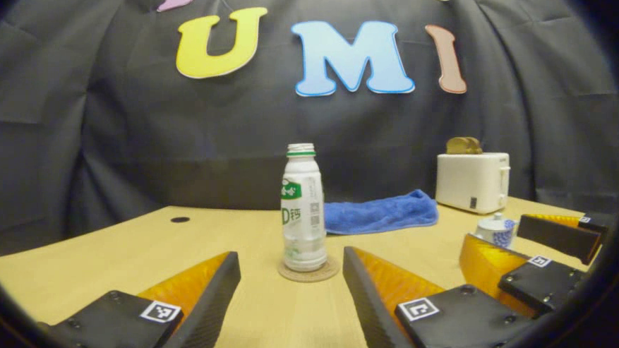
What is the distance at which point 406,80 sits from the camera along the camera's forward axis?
0.628 m

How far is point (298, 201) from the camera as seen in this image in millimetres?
290

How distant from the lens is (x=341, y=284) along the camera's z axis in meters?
0.279

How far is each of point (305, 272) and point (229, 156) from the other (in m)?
0.467

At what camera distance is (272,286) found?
0.278 m

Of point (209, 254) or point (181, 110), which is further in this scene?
point (181, 110)

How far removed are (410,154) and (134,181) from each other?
0.968 m

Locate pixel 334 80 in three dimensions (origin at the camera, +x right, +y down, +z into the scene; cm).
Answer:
(8.0, -31.8, 62.2)

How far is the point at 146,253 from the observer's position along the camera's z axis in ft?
1.076

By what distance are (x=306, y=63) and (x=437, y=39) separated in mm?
553

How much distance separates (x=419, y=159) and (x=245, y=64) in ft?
2.143

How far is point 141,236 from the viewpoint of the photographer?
0.414 metres

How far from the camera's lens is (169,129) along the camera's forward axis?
625 mm

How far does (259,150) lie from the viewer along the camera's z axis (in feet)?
2.110

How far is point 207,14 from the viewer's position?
58.1 centimetres

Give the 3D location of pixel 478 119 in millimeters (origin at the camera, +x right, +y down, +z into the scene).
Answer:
(650, -209, 651)

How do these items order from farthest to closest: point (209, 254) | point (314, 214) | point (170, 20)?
point (170, 20)
point (209, 254)
point (314, 214)

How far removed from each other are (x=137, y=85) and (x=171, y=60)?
0.578 feet

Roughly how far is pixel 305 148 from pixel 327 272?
8.27 inches

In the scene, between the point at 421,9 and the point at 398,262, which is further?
the point at 421,9

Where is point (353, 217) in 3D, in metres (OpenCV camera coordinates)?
(0.098, 0.111, 0.487)

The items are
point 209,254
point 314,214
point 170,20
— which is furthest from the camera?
point 170,20

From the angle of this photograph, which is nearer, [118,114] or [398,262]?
[398,262]
